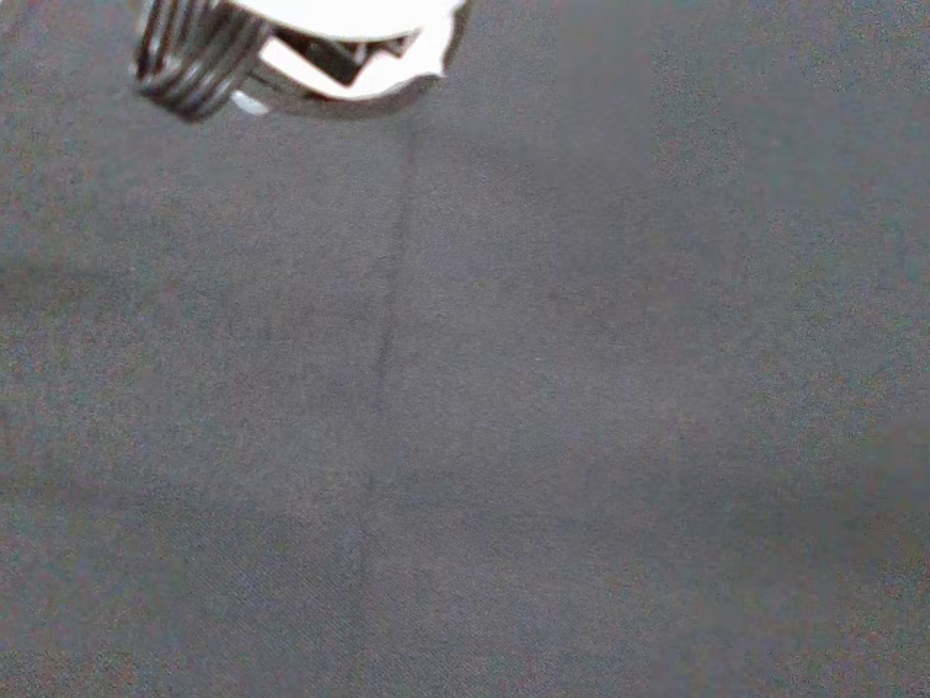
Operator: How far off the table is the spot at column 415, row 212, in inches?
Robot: 0.0
